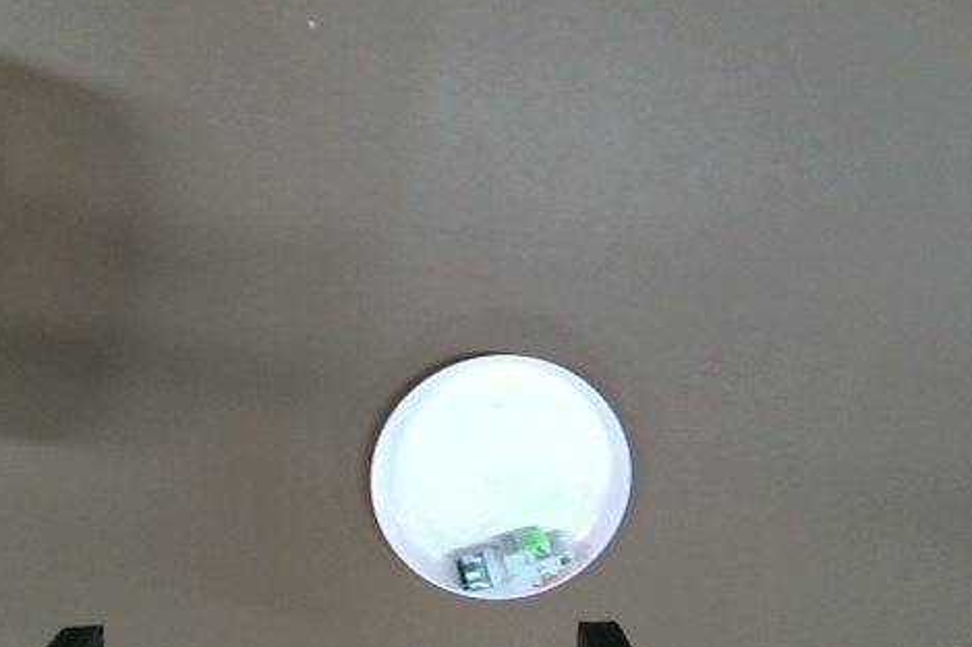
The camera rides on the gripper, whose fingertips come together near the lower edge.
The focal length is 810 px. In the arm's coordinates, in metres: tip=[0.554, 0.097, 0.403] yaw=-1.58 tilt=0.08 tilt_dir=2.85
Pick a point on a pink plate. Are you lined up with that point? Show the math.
Pink plate: at (500, 451)
Spot straight below the gripper: (386, 318)
Error right in the picture ≈ 0.081 m
Error up in the picture ≈ -0.099 m
Picture right, in the arm's axes = (cos(yaw), sin(yaw)) = (cos(-1.58), sin(-1.58)) = (-0.009, -1.000)
Picture up, in the arm's axes = (-sin(yaw), cos(yaw)) = (1.000, -0.009)
Move = error right × picture right + error up × picture up = 0.081 × (-0.009, -1.000) + (-0.099) × (1.000, -0.009) = (-0.100, -0.080) m
Goal = tip + move = (0.554, 0.097) + (-0.100, -0.080) = (0.454, 0.017) m
Length of the move = √((-0.100)² + (-0.080)²) = 0.128 m
Lined up (within 0.02 m)? 0.128 ≥ 0.02, so no
